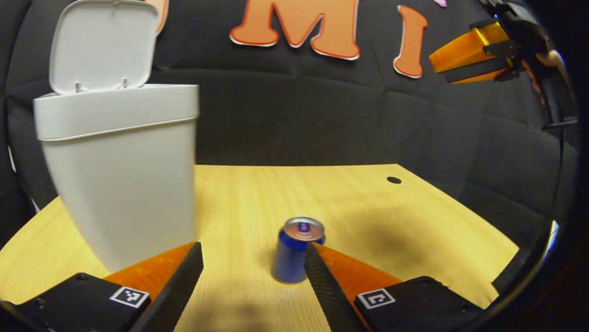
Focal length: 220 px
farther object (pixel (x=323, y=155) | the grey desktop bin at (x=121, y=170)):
pixel (x=323, y=155)
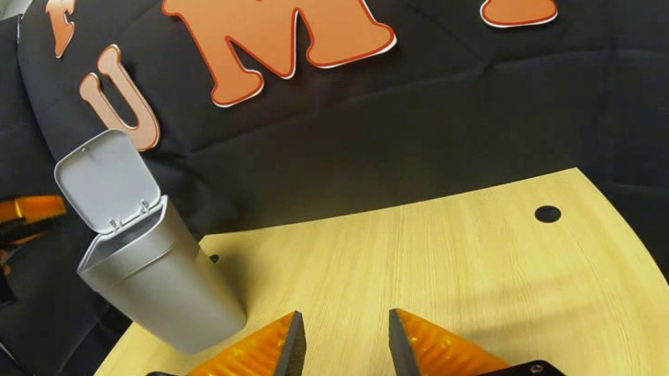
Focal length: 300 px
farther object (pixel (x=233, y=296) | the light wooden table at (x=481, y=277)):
pixel (x=233, y=296)
